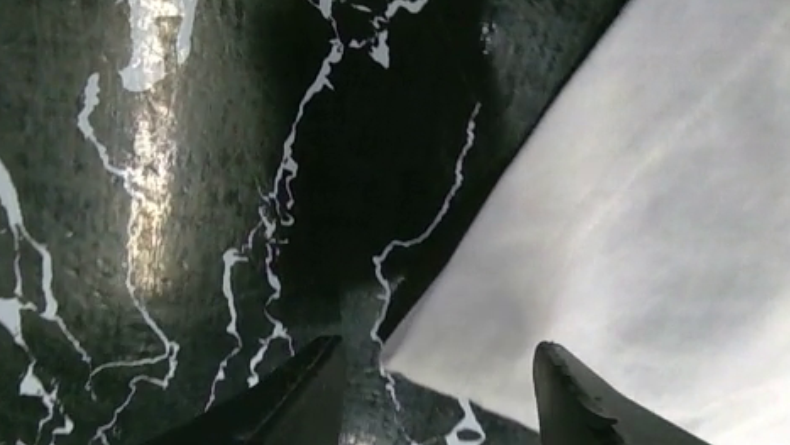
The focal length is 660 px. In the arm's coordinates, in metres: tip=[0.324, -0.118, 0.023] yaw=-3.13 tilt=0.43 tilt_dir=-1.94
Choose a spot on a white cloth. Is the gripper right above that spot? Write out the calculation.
White cloth: pixel (740, 215)
Where the gripper would land: (429, 329)
Gap right in the image ≈ 0.071 m
Gap up in the image ≈ 0.029 m
Image right, in the arm's axes = (cos(yaw), sin(yaw)) = (cos(-3.13), sin(-3.13)) = (-1.000, -0.012)
Image up, in the arm's axes = (-sin(yaw), cos(yaw)) = (0.012, -1.000)
Move = gap right × image right + gap up × image up = 0.071 × (-1.000, -0.012) + 0.029 × (0.012, -1.000) = (-0.071, -0.030) m
Target = tip + move = (0.324, -0.118) + (-0.071, -0.030) = (0.253, -0.148) m
Length of the move = √((-0.071)² + (-0.030)²) = 0.077 m
Lined up (within 0.02 m)? 0.077 ≥ 0.02, so no
